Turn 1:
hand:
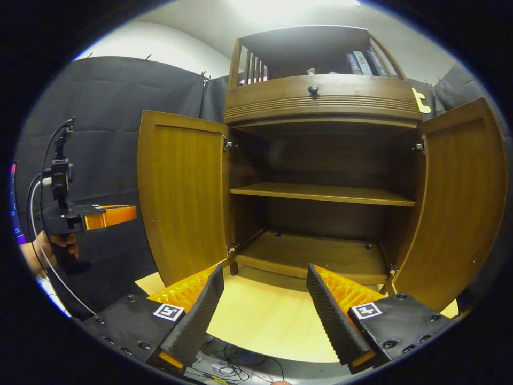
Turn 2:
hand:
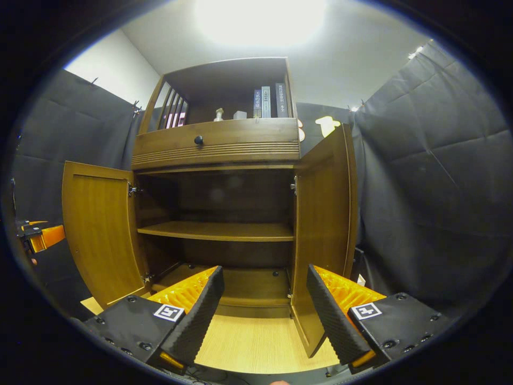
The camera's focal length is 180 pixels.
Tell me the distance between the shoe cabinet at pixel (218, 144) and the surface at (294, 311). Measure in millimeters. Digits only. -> 607
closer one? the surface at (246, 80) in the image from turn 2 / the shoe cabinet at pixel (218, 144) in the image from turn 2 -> shoe cabinet at pixel (218, 144) in the image from turn 2
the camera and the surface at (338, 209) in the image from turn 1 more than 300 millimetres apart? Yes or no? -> yes
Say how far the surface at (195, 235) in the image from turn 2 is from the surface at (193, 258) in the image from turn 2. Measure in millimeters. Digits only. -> 532
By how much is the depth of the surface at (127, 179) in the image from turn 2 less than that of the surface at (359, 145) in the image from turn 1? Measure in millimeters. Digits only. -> 164
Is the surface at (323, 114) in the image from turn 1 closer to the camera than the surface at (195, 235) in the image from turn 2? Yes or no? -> yes
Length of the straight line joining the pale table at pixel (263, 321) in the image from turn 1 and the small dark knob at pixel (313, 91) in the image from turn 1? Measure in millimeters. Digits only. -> 732
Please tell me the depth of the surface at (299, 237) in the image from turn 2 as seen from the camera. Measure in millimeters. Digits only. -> 395
